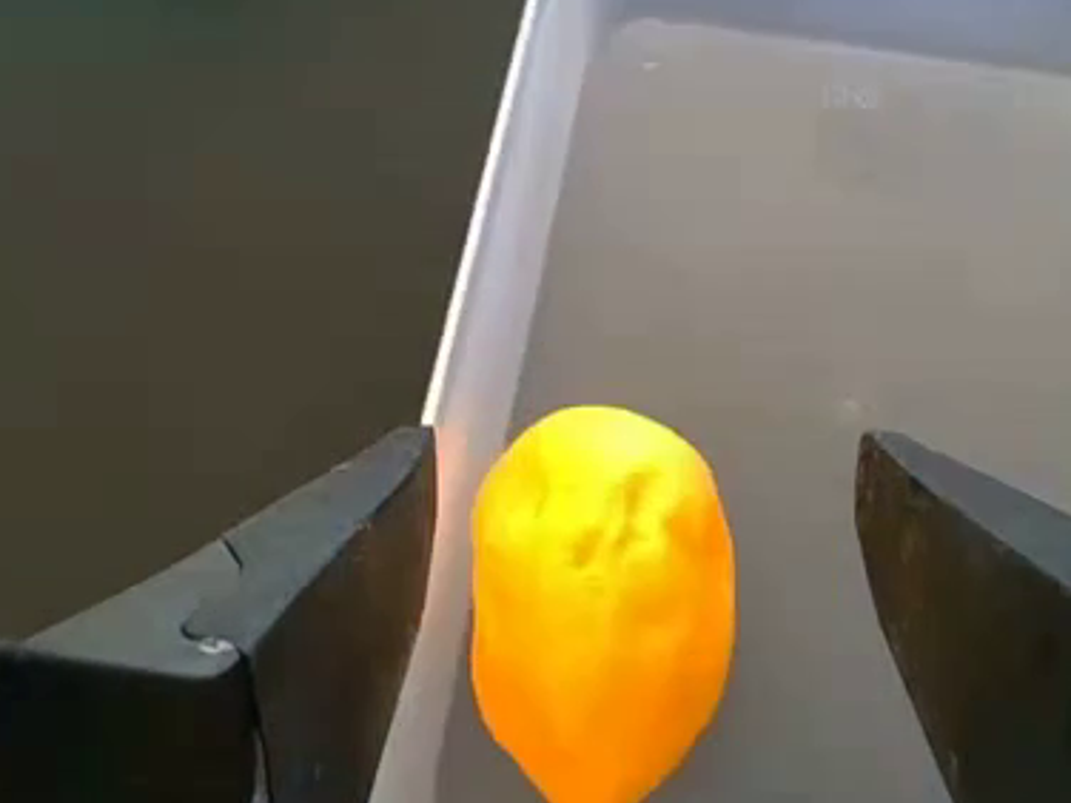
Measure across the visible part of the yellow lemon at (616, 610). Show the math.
Actual span ~ 5.0 cm
Opposite edges: (474, 610), (733, 610)
Span in the image = 733 - 474 = 259 px
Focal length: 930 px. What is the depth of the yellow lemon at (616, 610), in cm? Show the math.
Depth = focal length * actual span / span in the image = 930 * 5.0 / 259 = 18.0 cm
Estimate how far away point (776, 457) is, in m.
0.231
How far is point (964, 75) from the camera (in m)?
0.275
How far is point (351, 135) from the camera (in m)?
0.270
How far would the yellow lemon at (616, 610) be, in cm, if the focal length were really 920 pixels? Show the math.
Depth = focal length * actual span / span in the image = 920 * 5.0 / 259 = 17.8 cm
